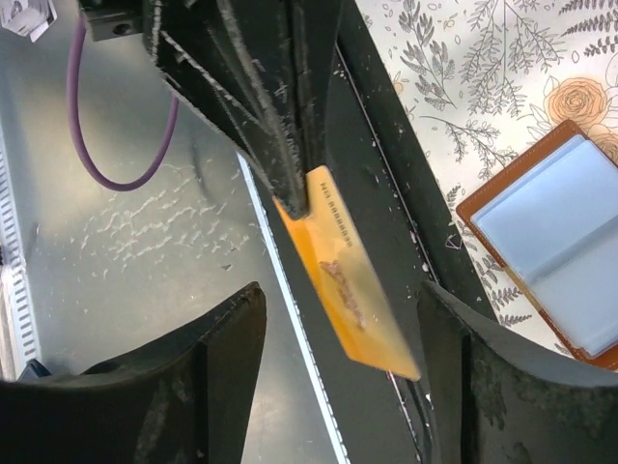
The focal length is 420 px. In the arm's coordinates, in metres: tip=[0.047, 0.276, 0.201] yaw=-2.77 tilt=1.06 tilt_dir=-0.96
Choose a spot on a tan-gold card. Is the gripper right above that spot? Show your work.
Tan-gold card: pixel (326, 241)
Where the gripper would land: (355, 288)
Gap right in the picture ≈ -0.010 m
Gap up in the picture ≈ 0.018 m
Picture right, in the arm's axes = (cos(yaw), sin(yaw)) = (cos(-2.77), sin(-2.77)) = (-0.932, -0.363)
Picture up, in the arm's axes = (-sin(yaw), cos(yaw)) = (0.363, -0.932)
Move = gap right × picture right + gap up × picture up = -0.010 × (-0.932, -0.363) + 0.018 × (0.363, -0.932) = (0.016, -0.013) m
Goal = tip + move = (0.047, 0.276) + (0.016, -0.013) = (0.063, 0.263) m
Distance to move = √(0.016² + (-0.013)²) = 0.021 m
Lined up (within 0.02 m)? 0.021 ≥ 0.02, so no
